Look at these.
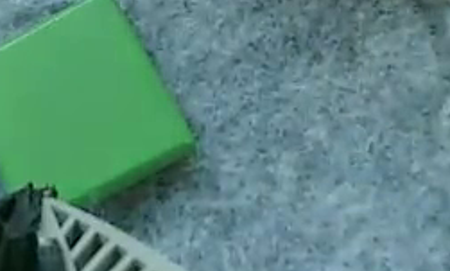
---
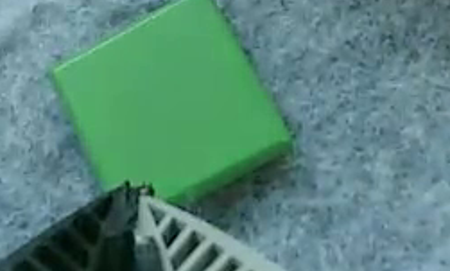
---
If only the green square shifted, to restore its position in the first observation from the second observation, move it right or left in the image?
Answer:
left
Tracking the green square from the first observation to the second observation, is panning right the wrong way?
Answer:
no
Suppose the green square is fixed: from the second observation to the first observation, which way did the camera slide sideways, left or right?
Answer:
right
